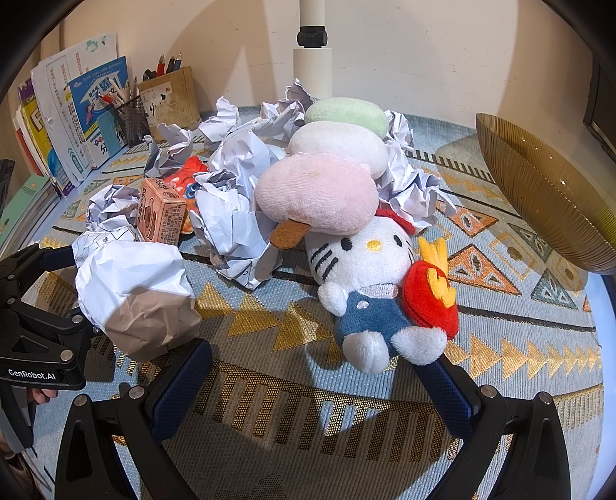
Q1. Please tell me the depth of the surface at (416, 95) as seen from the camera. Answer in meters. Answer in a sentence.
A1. The distance from the camera to the surface at (416, 95) is 0.246 m.

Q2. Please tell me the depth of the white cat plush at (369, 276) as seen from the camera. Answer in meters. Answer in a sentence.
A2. The distance from the camera to the white cat plush at (369, 276) is 0.100 m.

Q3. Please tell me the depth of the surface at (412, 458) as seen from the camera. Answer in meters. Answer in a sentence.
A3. The distance from the camera to the surface at (412, 458) is 0.079 m.

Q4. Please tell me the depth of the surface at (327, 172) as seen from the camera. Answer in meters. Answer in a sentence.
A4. The distance from the camera to the surface at (327, 172) is 0.094 m.

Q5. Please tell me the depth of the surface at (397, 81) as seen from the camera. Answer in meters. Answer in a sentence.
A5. The distance from the camera to the surface at (397, 81) is 0.238 m.

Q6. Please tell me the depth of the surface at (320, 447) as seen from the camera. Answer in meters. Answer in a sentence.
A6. The distance from the camera to the surface at (320, 447) is 0.087 m.

